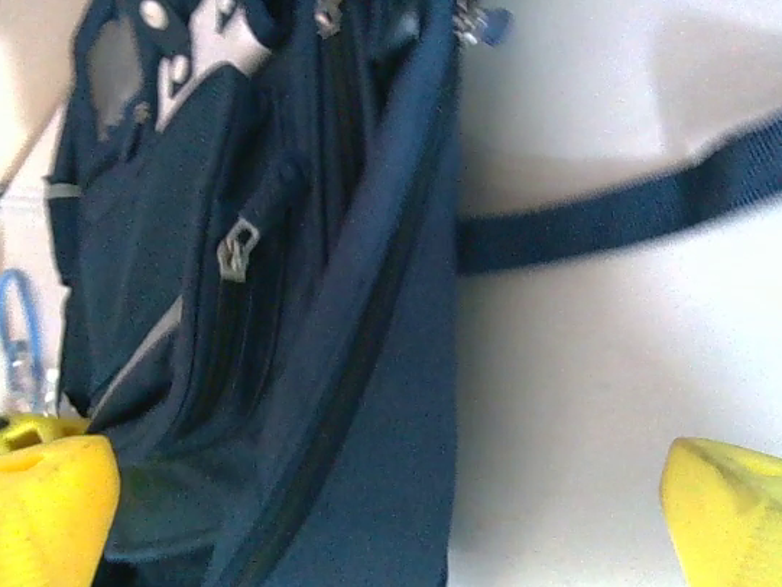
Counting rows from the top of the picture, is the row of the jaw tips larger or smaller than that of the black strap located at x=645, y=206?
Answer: larger
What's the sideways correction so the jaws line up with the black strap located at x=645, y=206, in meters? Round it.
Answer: 0.09 to the right
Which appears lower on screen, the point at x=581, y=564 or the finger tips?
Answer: the point at x=581, y=564
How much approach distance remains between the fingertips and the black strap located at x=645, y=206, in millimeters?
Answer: 119
